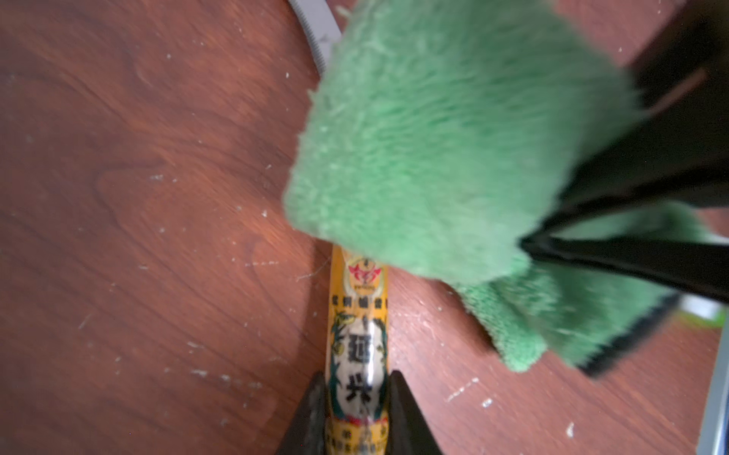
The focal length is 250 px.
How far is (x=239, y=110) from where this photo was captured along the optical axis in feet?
0.332

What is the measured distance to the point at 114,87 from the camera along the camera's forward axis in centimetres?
9.0

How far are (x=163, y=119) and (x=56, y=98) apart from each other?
0.102 ft

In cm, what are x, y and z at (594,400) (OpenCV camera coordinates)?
(12.9, 8.5, 13.9)

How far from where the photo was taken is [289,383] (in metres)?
0.096

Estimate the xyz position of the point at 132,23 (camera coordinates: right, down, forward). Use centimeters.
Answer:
(-8.3, -7.3, 9.4)

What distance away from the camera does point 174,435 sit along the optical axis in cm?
8.5

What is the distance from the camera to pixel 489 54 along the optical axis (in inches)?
2.26

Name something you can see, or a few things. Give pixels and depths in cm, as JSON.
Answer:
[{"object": "small sickle", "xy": [356, 335], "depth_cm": 7.9}, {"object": "green fluffy microfibre cloth", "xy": [425, 149], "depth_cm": 6.3}]

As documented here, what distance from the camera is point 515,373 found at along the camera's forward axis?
0.126 m

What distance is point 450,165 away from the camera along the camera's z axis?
6.4cm

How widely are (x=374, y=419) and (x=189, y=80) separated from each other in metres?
0.128

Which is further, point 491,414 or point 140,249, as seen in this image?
point 491,414

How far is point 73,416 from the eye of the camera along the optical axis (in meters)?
0.079

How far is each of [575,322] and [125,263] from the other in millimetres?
153

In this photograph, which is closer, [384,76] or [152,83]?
[384,76]

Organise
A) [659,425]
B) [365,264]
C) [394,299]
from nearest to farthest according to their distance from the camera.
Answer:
[365,264]
[394,299]
[659,425]

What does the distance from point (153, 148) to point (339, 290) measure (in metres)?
0.082
